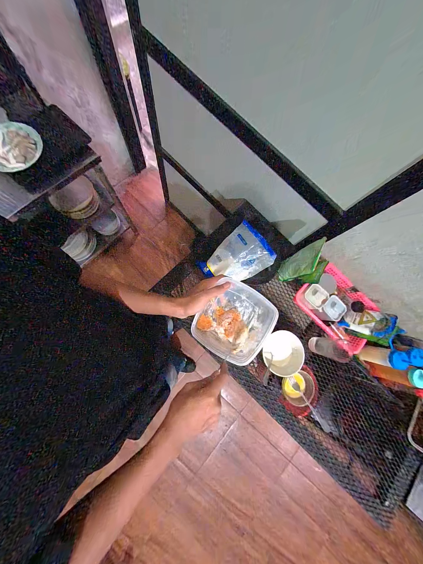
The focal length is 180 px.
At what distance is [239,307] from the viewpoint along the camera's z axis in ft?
1.556

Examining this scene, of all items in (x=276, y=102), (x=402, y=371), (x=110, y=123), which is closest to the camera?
(x=276, y=102)

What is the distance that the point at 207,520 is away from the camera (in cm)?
127.3

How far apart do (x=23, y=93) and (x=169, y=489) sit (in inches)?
88.15

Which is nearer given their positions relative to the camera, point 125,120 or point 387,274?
point 387,274

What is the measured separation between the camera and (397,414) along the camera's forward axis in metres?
0.708

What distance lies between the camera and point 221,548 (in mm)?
1236

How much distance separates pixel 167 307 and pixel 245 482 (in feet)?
5.658

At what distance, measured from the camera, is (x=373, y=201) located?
514mm

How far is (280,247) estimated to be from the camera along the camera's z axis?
861mm

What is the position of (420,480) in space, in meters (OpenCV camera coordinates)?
(0.779, 0.740, 0.685)

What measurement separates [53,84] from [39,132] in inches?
16.47

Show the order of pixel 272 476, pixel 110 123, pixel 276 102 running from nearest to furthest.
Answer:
pixel 276 102 < pixel 110 123 < pixel 272 476

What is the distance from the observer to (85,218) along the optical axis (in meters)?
1.035

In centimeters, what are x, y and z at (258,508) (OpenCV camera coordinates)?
(32.7, 158.9, 128.9)

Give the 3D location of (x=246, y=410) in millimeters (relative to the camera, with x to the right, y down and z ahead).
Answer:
(259, 954, 1360)

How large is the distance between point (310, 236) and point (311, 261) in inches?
7.63

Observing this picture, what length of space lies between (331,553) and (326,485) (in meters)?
0.581

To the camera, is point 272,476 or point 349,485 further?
point 272,476

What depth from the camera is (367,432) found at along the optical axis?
0.723m

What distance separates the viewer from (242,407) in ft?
4.470

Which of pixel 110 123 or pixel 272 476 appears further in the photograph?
pixel 272 476

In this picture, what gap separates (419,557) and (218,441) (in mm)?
1581
